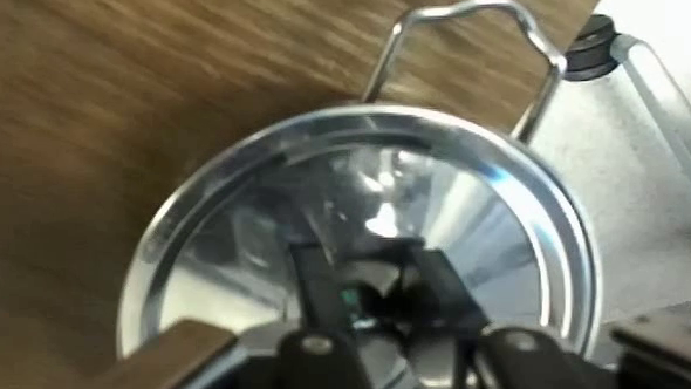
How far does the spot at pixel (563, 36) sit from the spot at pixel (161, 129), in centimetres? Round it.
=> 10 centimetres
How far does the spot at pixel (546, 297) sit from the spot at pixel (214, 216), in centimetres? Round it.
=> 8 centimetres
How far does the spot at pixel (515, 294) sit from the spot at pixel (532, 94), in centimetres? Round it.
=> 5 centimetres
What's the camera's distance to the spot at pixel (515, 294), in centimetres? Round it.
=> 21 centimetres
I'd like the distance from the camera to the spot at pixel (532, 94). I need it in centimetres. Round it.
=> 21 centimetres
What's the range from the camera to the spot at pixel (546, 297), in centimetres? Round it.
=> 21 centimetres
